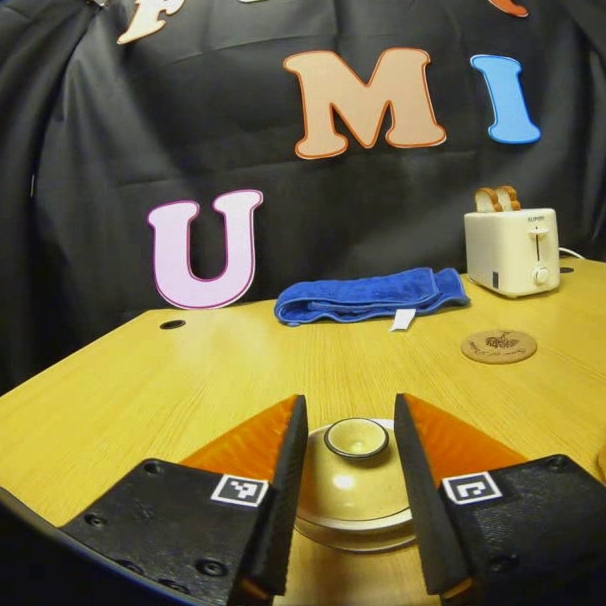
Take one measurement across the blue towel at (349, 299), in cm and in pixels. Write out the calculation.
Real size ~ 34.8 cm
Edge pixels: (275, 309), (462, 286)
Size in the image = sqrt((462 - 275)**2 + (309 - 286)**2) = 188 px
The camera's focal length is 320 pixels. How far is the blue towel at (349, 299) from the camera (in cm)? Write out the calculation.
Depth = focal length * real size / size in the image = 320 * 34.8 / 188 = 59.2 cm
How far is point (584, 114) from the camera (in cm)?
66.5
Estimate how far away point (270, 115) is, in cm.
66.8
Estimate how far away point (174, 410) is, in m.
0.25
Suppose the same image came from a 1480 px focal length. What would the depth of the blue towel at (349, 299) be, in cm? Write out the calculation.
Depth = focal length * real size / size in the image = 1480 * 34.8 / 188 = 274.0 cm
